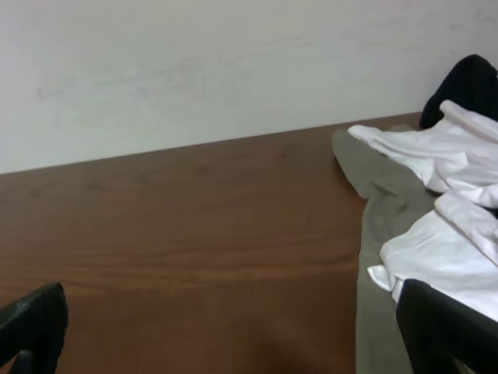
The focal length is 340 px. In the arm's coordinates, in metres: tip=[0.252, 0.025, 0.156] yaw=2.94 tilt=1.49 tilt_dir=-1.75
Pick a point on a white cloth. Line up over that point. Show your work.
White cloth: at (471, 159)
Spot straight below the gripper: below the picture
Error right in the picture ≈ 0.232 m
Error up in the picture ≈ 0.259 m
Picture right, in the arm's axes = (cos(yaw), sin(yaw)) = (cos(2.94), sin(2.94)) = (-0.980, 0.200)
Picture up, in the arm's axes = (-sin(yaw), cos(yaw)) = (-0.200, -0.980)
Move = error right * picture right + error up * picture up = 0.232 * (-0.980, 0.200) + 0.259 * (-0.200, -0.980) = (-0.279, -0.207) m
Target = tip + move = (0.252, 0.025) + (-0.279, -0.207) = (-0.027, -0.182) m
Length of the move = sqrt((-0.279)^2 + (-0.207)^2) = 0.347 m
Lined up before the move (within 0.02 m)? 0.347 >= 0.02, so no
